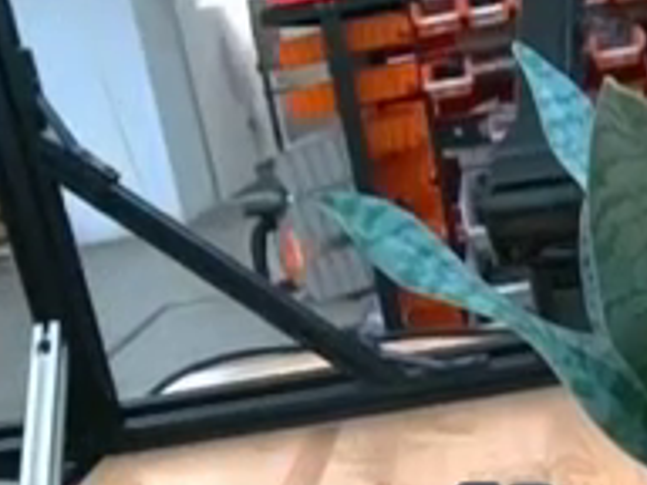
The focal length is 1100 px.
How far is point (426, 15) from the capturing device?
2.604 m

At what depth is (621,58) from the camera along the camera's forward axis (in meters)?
2.242

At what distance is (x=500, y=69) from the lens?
2.545m

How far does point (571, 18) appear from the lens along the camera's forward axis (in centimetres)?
77.4

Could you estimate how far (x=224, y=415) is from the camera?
0.804 metres

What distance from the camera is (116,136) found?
198.10 inches

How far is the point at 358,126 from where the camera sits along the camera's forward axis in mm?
2684

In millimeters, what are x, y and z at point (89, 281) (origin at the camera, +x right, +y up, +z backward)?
(-173, -30, -825)

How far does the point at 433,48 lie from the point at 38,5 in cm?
287.7

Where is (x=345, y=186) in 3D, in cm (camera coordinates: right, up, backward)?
(6.0, 13.8, -282.1)

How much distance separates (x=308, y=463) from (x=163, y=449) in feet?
0.475

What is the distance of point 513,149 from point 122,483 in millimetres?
354

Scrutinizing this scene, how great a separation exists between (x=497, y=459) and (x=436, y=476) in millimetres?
40

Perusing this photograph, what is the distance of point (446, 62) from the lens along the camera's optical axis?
2605mm

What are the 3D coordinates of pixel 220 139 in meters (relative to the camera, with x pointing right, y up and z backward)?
(-0.459, 0.458, -5.058)

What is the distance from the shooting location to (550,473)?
609mm
